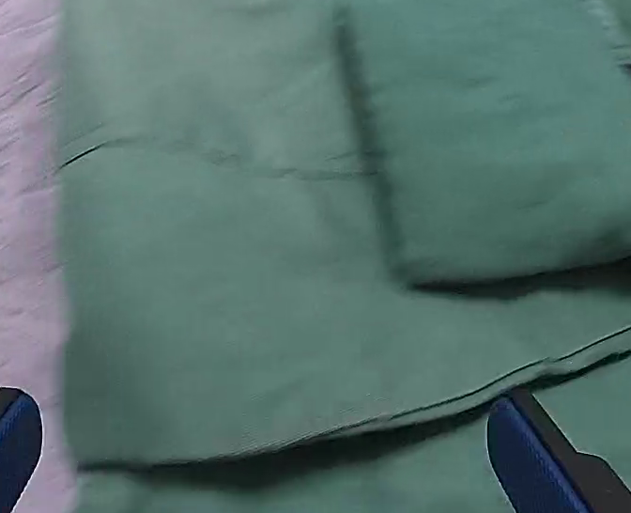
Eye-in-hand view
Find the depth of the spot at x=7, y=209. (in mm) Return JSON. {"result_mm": 222}
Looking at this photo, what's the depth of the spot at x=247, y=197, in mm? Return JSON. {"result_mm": 206}
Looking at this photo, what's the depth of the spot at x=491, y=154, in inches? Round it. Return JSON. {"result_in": 8}
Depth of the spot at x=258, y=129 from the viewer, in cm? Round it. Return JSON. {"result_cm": 22}
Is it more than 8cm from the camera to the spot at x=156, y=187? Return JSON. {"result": true}
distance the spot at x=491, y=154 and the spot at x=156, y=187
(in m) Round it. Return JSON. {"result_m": 0.13}
